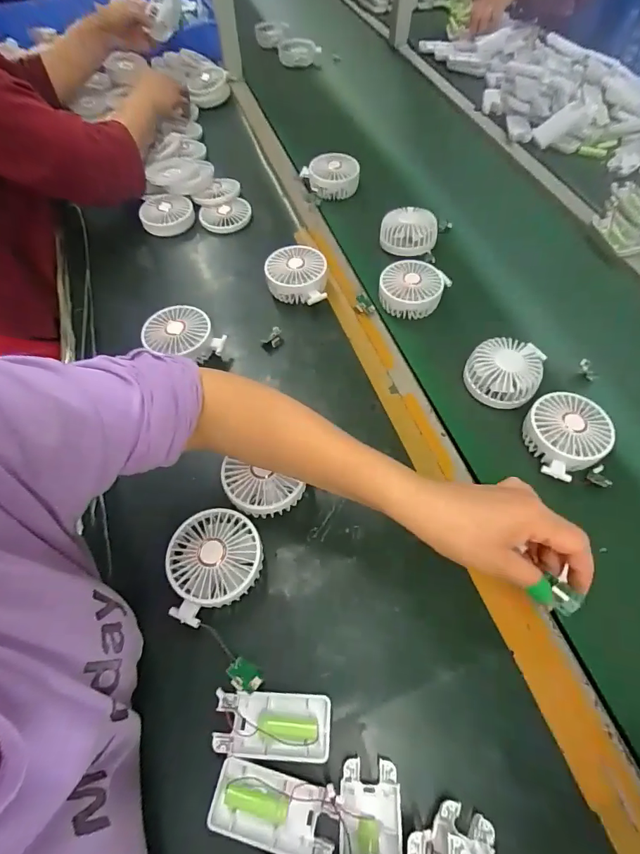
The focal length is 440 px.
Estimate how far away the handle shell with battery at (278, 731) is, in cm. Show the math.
Endpoints: (212, 734), (329, 741)
Real size ≈ 9.9 cm
Size in the image = √((329 - 212)² + (741 - 734)²) = 117 px
Depth = focal length · real size / size in the image = 440 · 9.9 / 117 = 37.2 cm
